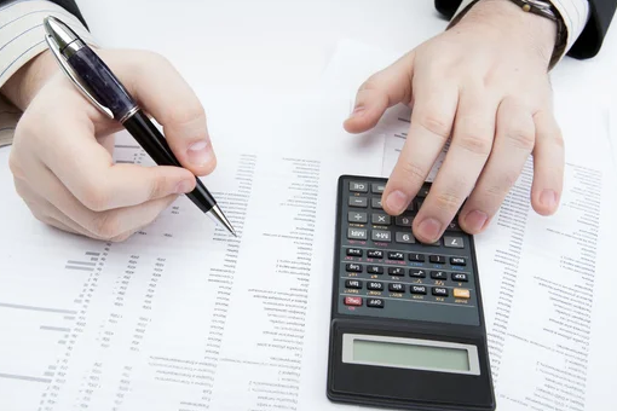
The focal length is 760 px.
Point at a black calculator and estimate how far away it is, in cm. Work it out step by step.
Position in the image: (404, 311)
Edge pixels: (356, 175), (438, 410)
Size in the image = √((438 − 356)² + (410 − 175)²) = 249 px
Physical size ≈ 12.1 cm
Depth = focal length × physical size / size in the image = 760 × 12.1 / 249 = 36.9 cm
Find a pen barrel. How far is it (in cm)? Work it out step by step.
Position in the image: (163, 155)
Edge pixels: (131, 116), (211, 208)
Size in the image = √((211 − 131)² + (208 − 116)²) = 122 px
Physical size ≈ 5.9 cm
Depth = focal length × physical size / size in the image = 760 × 5.9 / 122 = 36.8 cm
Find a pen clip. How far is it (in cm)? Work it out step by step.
Position in the image: (75, 76)
Edge pixels: (45, 35), (111, 119)
Size in the image = √((111 − 45)² + (119 − 35)²) = 107 px
Physical size ≈ 5.0 cm
Depth = focal length × physical size / size in the image = 760 × 5.0 / 107 = 35.5 cm
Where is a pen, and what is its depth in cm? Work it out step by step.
Position in the image: (119, 105)
Edge pixels: (44, 21), (235, 236)
Size in the image = √((235 − 44)² + (236 − 21)²) = 288 px
Physical size ≈ 13.6 cm
Depth = focal length × physical size / size in the image = 760 × 13.6 / 288 = 35.9 cm
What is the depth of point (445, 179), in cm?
38.6
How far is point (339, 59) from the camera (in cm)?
47.5
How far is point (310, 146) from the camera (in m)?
0.43
